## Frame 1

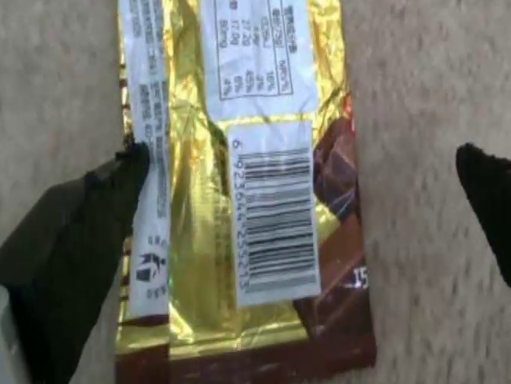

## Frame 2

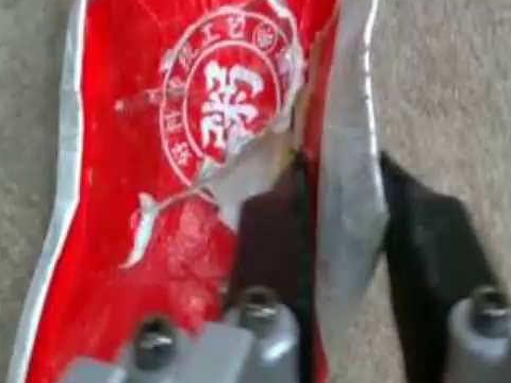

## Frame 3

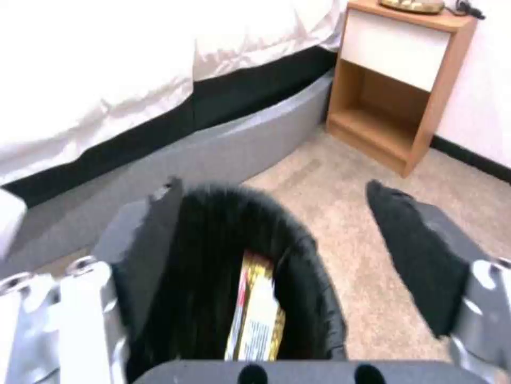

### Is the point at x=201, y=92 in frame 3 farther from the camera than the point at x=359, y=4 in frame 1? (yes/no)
yes

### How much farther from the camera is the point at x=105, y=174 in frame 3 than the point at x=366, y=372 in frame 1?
0.539 metres

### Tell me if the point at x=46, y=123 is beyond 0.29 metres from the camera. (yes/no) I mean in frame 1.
no

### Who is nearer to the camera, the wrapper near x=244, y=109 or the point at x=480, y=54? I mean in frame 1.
the wrapper near x=244, y=109

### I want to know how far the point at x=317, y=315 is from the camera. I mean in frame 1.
around 0.126 metres

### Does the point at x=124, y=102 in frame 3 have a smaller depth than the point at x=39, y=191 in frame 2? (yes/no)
no

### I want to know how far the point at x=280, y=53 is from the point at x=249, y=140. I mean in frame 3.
around 0.248 metres

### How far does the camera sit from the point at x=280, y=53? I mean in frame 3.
around 0.901 metres

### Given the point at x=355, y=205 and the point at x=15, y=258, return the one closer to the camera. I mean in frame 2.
the point at x=355, y=205

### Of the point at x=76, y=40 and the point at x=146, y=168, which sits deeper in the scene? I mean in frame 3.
the point at x=146, y=168

